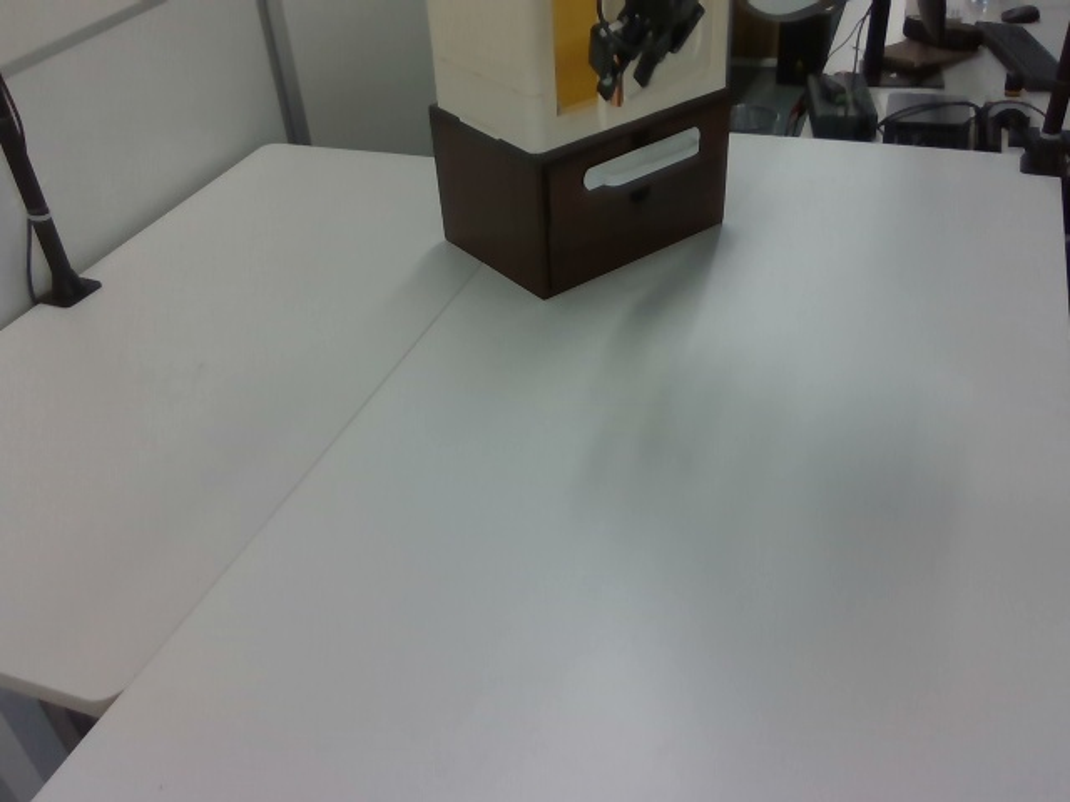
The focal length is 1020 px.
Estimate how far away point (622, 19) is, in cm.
105.3
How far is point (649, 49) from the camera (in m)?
1.14
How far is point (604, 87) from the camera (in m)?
1.13
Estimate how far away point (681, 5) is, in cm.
101.7
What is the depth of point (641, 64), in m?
1.16
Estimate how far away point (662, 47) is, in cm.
110.5
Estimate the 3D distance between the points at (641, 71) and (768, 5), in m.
0.30
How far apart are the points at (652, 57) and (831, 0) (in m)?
0.30
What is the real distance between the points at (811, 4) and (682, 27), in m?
0.27
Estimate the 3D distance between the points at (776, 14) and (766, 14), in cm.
0.9
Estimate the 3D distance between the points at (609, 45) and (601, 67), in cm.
4.3
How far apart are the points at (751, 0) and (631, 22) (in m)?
0.20
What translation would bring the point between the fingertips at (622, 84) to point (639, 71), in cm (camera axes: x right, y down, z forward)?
1.9, -1.6, 0.2
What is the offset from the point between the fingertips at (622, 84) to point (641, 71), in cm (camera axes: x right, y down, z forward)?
2.1, -1.5, 0.0
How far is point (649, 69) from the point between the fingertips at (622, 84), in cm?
3.4
